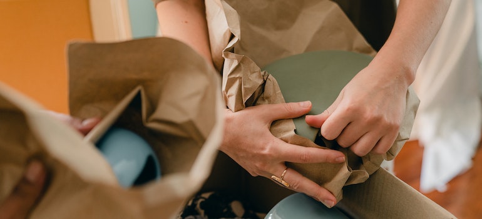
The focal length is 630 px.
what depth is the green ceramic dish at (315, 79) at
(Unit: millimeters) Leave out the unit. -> 902
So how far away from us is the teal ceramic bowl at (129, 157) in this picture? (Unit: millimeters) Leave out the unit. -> 622
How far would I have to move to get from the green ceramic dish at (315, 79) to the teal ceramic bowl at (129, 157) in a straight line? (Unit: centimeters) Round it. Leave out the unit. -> 36
